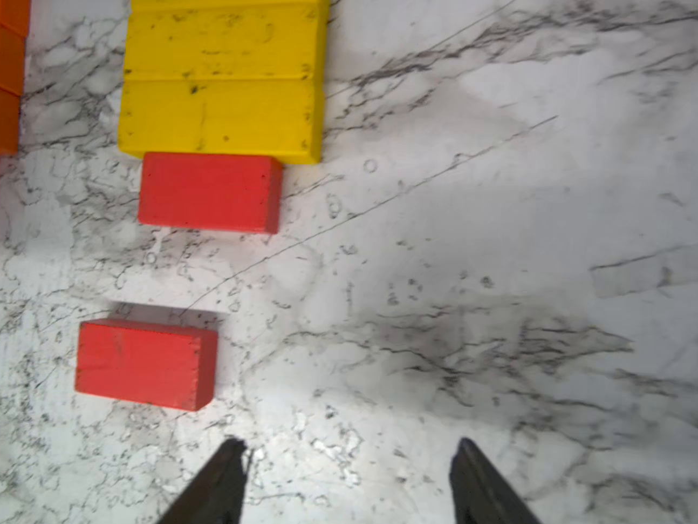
How far into the scene is the red block @ column 138, row 361, counting from the camera in mm?
159 millimeters.
